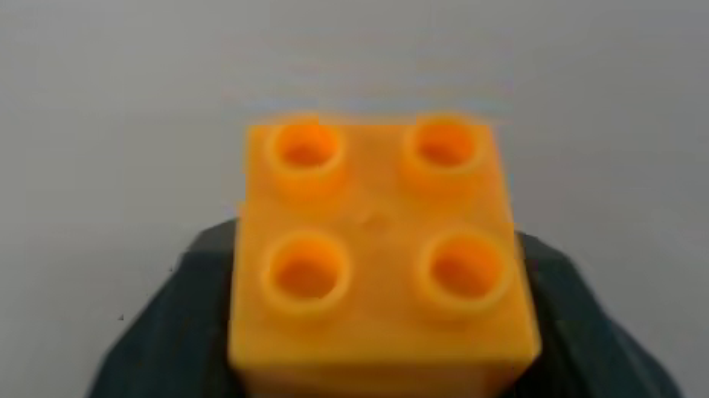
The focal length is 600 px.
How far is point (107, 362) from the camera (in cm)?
6.2
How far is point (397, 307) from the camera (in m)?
0.066
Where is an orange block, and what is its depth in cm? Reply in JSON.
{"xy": [377, 275], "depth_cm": 6.8}
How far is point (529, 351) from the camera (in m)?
0.064
